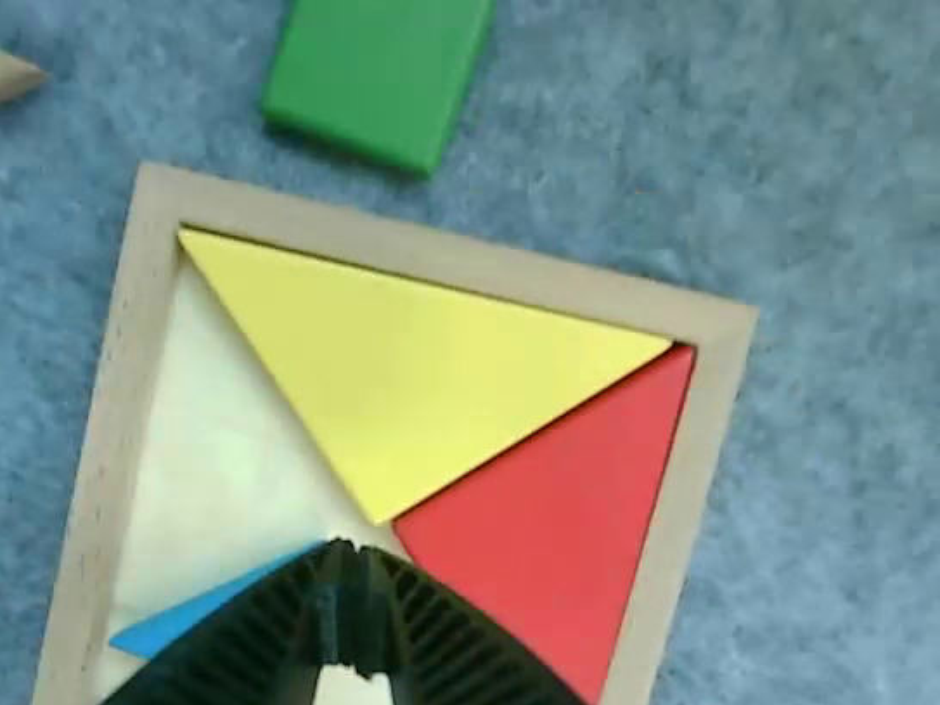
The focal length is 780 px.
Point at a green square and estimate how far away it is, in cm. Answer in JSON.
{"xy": [378, 68], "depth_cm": 14.4}
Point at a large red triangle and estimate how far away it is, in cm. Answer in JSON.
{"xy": [560, 518], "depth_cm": 15.4}
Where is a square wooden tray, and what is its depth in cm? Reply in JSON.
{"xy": [104, 466], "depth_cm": 15.5}
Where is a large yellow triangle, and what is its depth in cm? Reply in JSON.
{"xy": [411, 375], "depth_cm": 15.0}
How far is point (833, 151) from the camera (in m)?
0.16
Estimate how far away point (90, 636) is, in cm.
16.0
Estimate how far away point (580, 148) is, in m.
0.15
